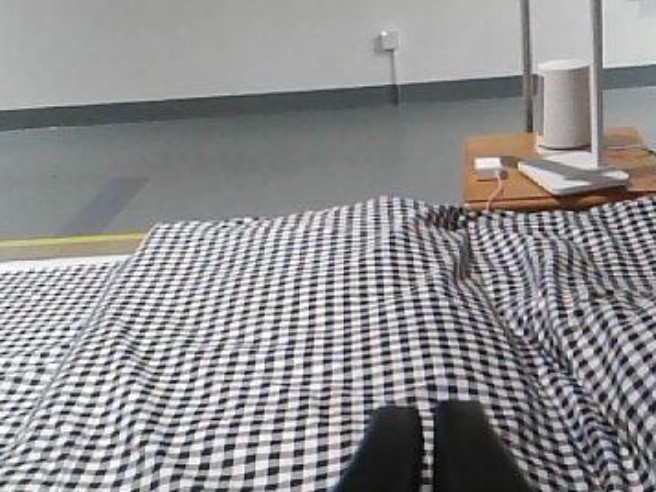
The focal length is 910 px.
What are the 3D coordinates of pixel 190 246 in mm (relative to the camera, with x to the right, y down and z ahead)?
(-203, 2, 1386)

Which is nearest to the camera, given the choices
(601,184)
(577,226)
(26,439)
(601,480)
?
(601,480)

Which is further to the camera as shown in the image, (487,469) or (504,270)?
(504,270)

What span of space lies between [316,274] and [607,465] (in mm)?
500

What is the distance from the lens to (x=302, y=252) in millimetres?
1268

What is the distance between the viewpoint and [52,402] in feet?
3.230

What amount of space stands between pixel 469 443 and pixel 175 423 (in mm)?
834

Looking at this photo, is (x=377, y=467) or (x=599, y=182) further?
(x=599, y=182)

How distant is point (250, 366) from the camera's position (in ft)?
3.227

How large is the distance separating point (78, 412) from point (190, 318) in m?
0.218

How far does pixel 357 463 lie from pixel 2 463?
0.882 metres

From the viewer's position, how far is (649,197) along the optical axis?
1.582 meters

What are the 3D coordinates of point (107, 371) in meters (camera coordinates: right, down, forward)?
(-0.237, 0.138, 1.024)

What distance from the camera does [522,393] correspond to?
0.886 metres

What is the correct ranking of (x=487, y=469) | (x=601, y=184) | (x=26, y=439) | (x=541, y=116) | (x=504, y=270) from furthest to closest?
1. (x=541, y=116)
2. (x=601, y=184)
3. (x=504, y=270)
4. (x=26, y=439)
5. (x=487, y=469)

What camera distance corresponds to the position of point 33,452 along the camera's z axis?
90.0cm

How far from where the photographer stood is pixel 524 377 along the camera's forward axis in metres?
0.928

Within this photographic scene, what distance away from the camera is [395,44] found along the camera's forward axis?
4666 mm

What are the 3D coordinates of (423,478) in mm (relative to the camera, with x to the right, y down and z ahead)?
(11, 26, 101)

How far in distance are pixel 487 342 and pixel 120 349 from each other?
41.9cm

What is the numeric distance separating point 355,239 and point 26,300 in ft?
1.763

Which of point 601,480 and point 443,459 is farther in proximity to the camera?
point 601,480

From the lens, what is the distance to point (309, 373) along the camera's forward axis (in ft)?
3.093
